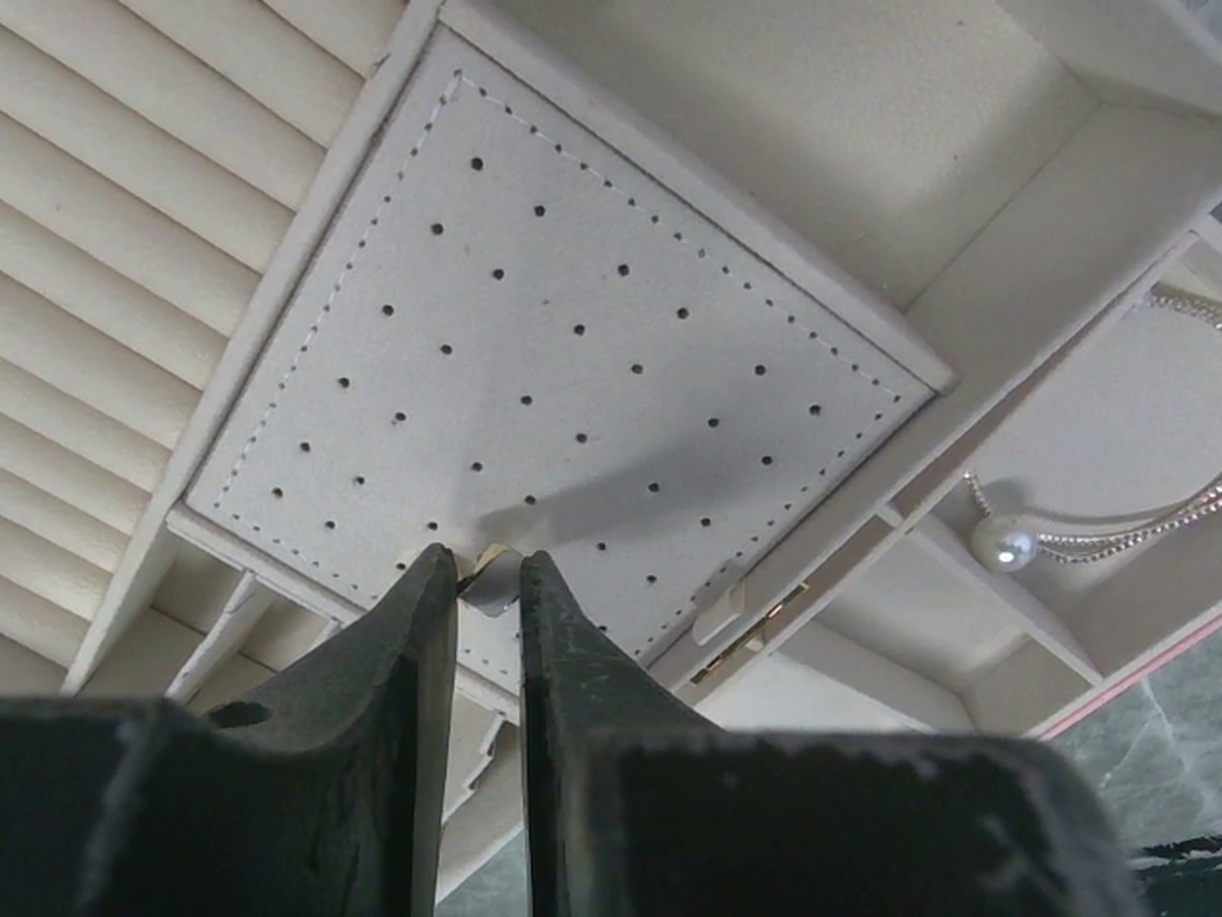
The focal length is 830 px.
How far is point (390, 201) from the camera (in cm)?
13.1
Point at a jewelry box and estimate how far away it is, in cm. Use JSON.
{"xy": [1037, 115], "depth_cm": 14.1}
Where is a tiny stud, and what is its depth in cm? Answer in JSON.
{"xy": [493, 585], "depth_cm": 15.6}
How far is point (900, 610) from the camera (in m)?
0.24
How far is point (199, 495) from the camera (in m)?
0.16
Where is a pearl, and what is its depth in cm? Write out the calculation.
Position in the image: (1003, 547)
Edge pixels: (981, 521), (1024, 564)
Size in the image = √((1024 − 981)² + (564 − 521)²) = 61 px
Physical size ≈ 1.5 cm
Distance from the camera = focal length × physical size / size in the image = 830 × 1.5 / 61 = 20.4 cm
